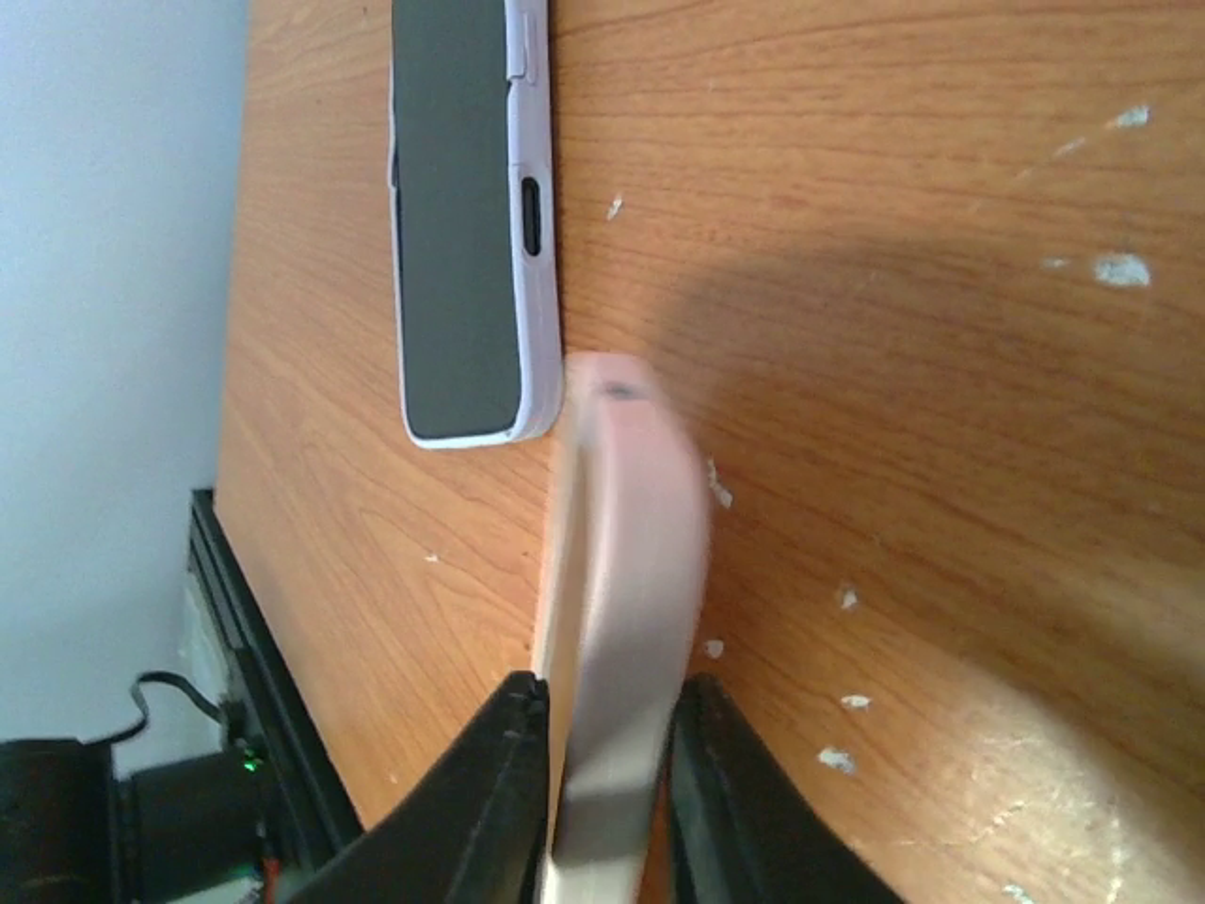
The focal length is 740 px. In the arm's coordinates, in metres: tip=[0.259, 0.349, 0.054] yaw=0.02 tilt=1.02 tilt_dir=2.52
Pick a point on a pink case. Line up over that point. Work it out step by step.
Pink case: at (622, 565)
Going straight down, the gripper lands at: (827, 650)
Gap right in the image ≈ 0.014 m, ignoring height (the point only appears left of the landing spot because of the viewpoint)
Gap up in the image ≈ 0.020 m
Image right, in the arm's axes = (cos(yaw), sin(yaw)) = (cos(0.02), sin(0.02)) = (1.000, 0.020)
Image up, in the arm's axes = (-sin(yaw), cos(yaw)) = (-0.020, 1.000)
Move = gap right × image right + gap up × image up = 0.014 × (1.000, 0.020) + 0.020 × (-0.020, 1.000) = (0.014, 0.020) m
New position = tip + move = (0.259, 0.349) + (0.014, 0.020) = (0.273, 0.369) m
Length of the move = √(0.014² + 0.020²) = 0.024 m
Already lined up (within 0.02 m)? 0.024 ≥ 0.02, so no
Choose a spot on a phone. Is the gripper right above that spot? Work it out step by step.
Phone: at (456, 209)
Going straight down, the gripper lands at: (827, 650)
Gap right in the image ≈ -0.104 m
Gap up in the image ≈ 0.103 m
Image right, in the arm's axes = (cos(yaw), sin(yaw)) = (cos(0.02), sin(0.02)) = (1.000, 0.020)
Image up, in the arm's axes = (-sin(yaw), cos(yaw)) = (-0.020, 1.000)
Move = gap right × image right + gap up × image up = -0.104 × (1.000, 0.020) + 0.103 × (-0.020, 1.000) = (-0.106, 0.101) m
New position = tip + move = (0.259, 0.349) + (-0.106, 0.101) = (0.153, 0.450) m
Length of the move = √((-0.106)² + 0.101²) = 0.146 m
Lined up (within 0.02 m)? 0.146 ≥ 0.02, so no
